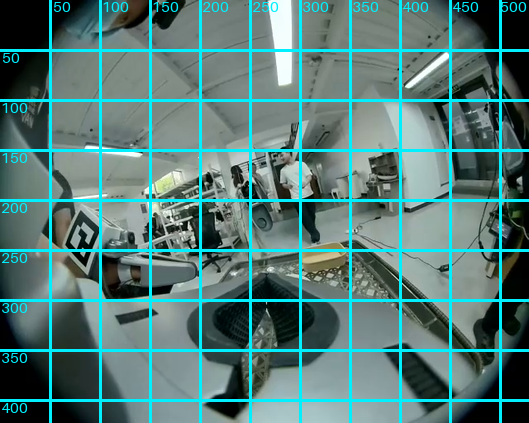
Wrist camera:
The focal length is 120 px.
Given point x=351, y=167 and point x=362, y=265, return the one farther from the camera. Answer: point x=351, y=167
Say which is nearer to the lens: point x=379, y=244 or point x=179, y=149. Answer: point x=379, y=244
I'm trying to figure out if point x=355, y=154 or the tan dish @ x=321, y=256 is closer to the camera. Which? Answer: tan dish @ x=321, y=256
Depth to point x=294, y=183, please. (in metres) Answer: 2.00
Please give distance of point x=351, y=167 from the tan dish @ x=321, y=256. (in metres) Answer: 4.29
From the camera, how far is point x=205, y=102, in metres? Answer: 1.51
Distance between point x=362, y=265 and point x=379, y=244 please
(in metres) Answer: 1.62
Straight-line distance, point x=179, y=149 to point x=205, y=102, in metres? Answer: 1.95
